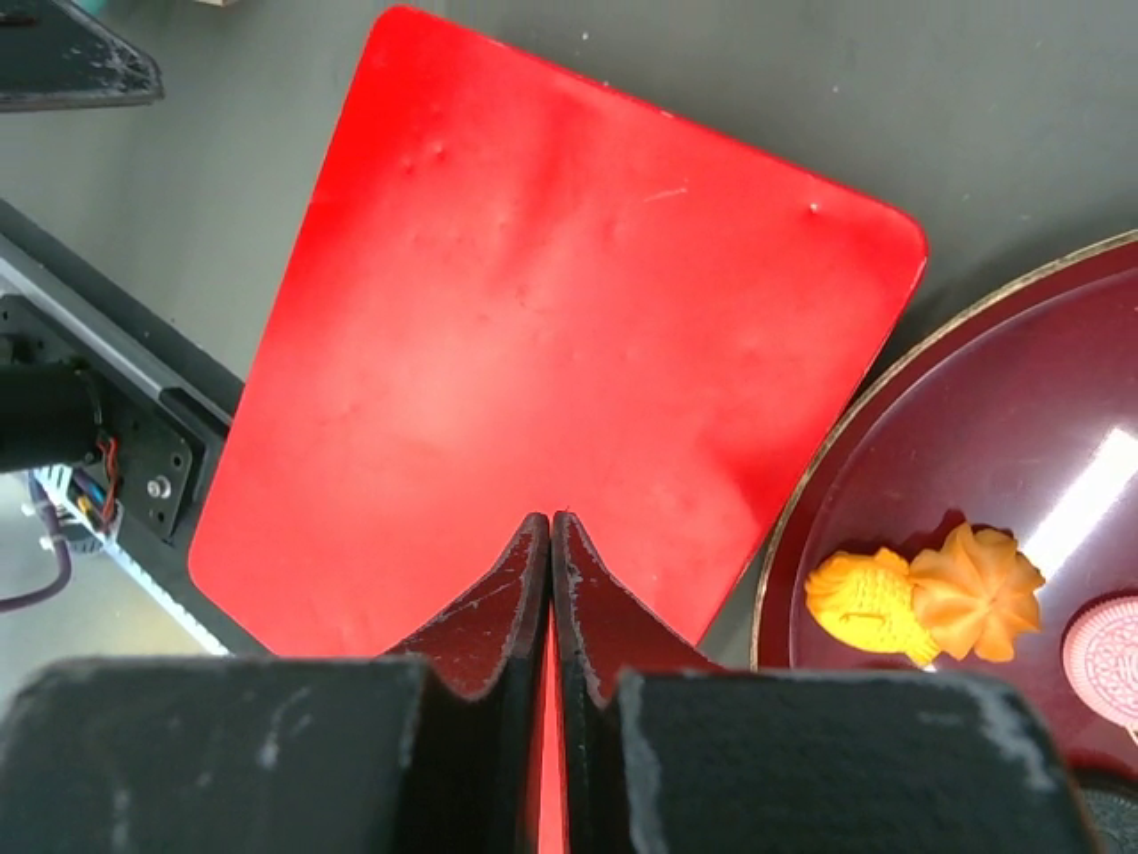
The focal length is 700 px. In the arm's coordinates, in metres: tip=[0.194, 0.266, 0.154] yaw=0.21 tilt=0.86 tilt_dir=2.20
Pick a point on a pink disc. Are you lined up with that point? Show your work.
Pink disc: at (1099, 648)
Going straight down, the gripper lands at: (654, 476)
Error right in the picture: about 0.132 m
Error up in the picture: about -0.055 m
Picture right, in the arm's axes = (cos(yaw), sin(yaw)) = (cos(0.21), sin(0.21)) = (0.978, 0.208)
Picture up, in the arm's axes = (-sin(yaw), cos(yaw)) = (-0.208, 0.978)
Move = error right * picture right + error up * picture up = 0.132 * (0.978, 0.208) + (-0.055) * (-0.208, 0.978) = (0.141, -0.026) m
New position = tip + move = (0.194, 0.266) + (0.141, -0.026) = (0.335, 0.240) m
Length of the move = sqrt(0.141^2 + (-0.026)^2) = 0.143 m
Lined up (within 0.02 m)? 0.143 >= 0.02, so no
